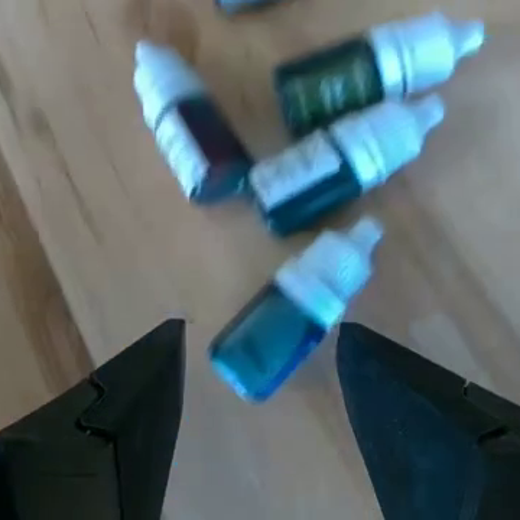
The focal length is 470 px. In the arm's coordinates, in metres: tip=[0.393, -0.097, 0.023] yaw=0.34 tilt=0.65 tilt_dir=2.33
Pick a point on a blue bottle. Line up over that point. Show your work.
Blue bottle: at (285, 318)
Where the gripper would land: (269, 345)
Gap right in the image ≈ 0.005 m
Gap up in the image ≈ 0.006 m
Image right, in the arm's axes = (cos(yaw), sin(yaw)) = (cos(0.34), sin(0.34)) = (0.943, 0.333)
Image up, in the arm's axes = (-sin(yaw), cos(yaw)) = (-0.333, 0.943)
Move = gap right × image right + gap up × image up = 0.005 × (0.943, 0.333) + 0.006 × (-0.333, 0.943) = (0.003, 0.007) m
New position = tip + move = (0.393, -0.097) + (0.003, 0.007) = (0.396, -0.090) m
Distance to move = √(0.003² + 0.007²) = 0.008 m
Lined up before moving (within 0.02 m)? 0.008 < 0.02, so yes
